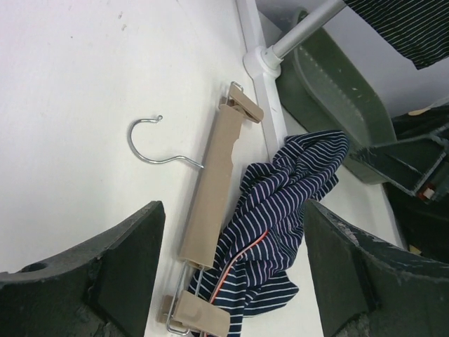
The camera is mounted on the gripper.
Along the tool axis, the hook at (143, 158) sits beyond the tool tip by 9.7 centimetres.
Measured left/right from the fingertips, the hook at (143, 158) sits 8.1 centimetres left.
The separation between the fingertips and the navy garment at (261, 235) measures 13.2 centimetres.
